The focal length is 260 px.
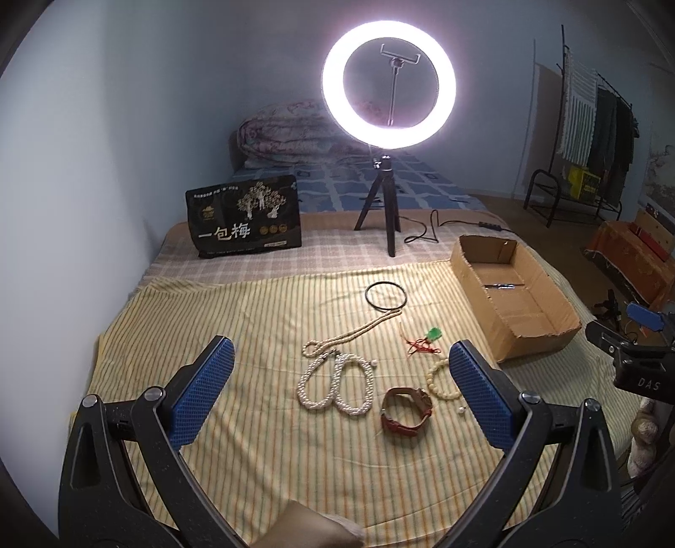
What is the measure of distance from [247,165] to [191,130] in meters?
0.470

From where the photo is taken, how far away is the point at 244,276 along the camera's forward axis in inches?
18.10

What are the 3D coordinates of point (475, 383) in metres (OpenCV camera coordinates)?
(0.051, 0.044, 0.081)

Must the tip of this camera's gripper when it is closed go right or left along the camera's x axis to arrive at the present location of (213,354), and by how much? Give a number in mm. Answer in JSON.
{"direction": "left", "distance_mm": 49}

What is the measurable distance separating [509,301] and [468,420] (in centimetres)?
25.1

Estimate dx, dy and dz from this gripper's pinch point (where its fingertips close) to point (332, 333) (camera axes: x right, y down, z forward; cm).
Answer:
(-0.8, 6.1, 23.2)

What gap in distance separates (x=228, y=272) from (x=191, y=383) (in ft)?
1.405

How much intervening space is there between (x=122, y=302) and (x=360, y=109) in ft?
1.896

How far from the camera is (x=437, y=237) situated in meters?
0.593

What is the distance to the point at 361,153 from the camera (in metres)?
1.188

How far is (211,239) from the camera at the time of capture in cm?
49.3

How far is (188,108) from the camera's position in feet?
2.002

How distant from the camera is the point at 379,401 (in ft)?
0.908

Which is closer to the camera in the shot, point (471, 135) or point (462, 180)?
point (471, 135)

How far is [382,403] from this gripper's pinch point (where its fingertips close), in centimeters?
18.6

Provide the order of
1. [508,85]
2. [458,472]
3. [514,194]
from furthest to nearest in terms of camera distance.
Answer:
[514,194], [508,85], [458,472]

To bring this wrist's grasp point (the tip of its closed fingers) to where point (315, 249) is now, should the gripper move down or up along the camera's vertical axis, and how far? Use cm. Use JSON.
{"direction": "up", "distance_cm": 6.9}

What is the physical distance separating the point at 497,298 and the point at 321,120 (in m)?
1.027

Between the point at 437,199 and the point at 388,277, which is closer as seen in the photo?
the point at 388,277

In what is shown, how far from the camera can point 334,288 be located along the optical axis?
439 millimetres

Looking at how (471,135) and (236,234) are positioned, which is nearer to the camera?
(236,234)

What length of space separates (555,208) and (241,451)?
2.129 meters

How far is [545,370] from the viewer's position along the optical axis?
27.9cm

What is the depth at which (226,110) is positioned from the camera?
950mm

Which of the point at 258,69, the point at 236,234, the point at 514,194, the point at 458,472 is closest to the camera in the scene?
the point at 458,472

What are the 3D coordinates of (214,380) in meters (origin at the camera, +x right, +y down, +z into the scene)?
(-0.049, 0.045, 0.088)

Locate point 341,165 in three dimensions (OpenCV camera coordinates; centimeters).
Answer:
(1.6, -48.2, 117.8)
